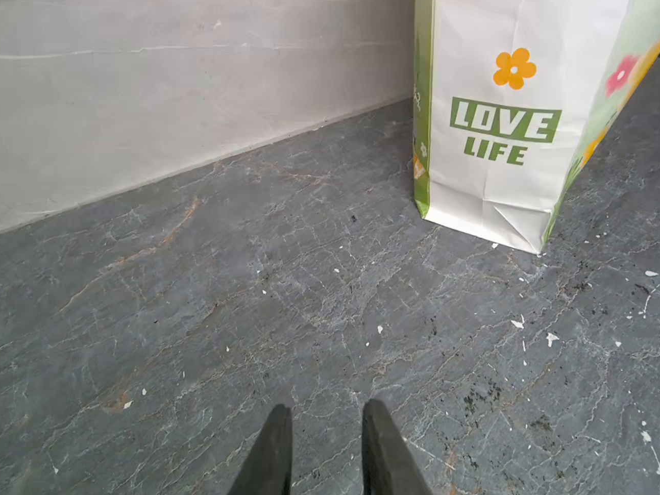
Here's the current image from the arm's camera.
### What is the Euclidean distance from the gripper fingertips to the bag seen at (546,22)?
Measured from the fingertips, the bag is 9.2in away.

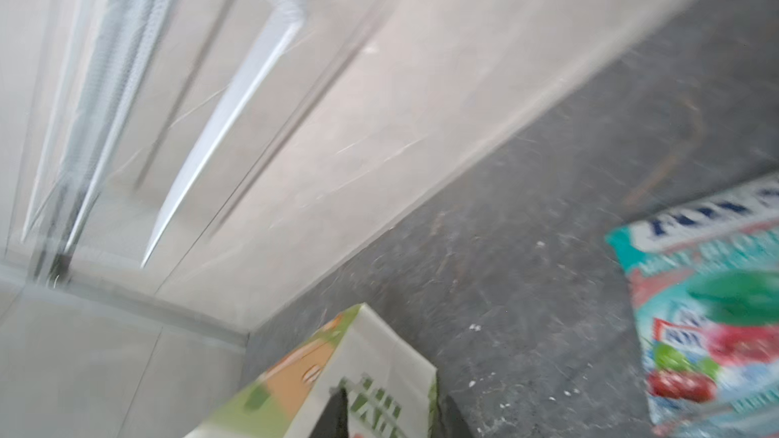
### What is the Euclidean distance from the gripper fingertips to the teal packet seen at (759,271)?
Measured from the fingertips, the teal packet is 9.8in away.

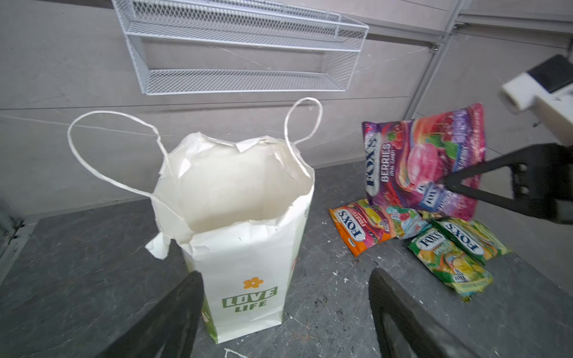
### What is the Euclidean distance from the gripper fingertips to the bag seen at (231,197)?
Measured from the fingertips, the bag seen at (231,197) is 13.5in away.

